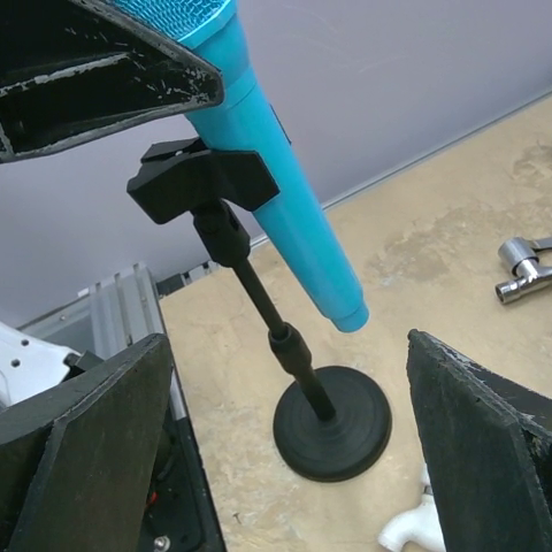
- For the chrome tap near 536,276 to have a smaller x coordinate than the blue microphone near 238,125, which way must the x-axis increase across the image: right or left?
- left
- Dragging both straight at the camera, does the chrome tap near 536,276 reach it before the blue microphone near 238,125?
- no
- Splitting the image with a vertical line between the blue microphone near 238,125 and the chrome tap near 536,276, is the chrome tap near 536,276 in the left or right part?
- right
